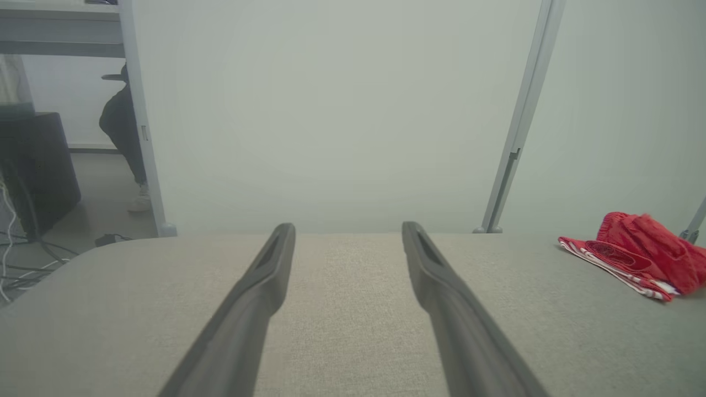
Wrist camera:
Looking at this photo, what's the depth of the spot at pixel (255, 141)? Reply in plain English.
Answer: That's 27 inches.
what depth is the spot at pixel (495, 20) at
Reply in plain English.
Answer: Approximately 26 inches.
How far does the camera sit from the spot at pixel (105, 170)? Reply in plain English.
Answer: The depth is 77 inches.
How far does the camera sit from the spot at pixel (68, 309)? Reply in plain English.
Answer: About 11 inches from the camera.
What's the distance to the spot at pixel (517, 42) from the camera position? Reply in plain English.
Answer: Somewhere near 27 inches.
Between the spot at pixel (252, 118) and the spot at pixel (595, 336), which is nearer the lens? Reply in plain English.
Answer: The spot at pixel (595, 336) is the nearer one.
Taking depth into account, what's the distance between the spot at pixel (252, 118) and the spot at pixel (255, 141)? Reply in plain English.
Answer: approx 2 inches
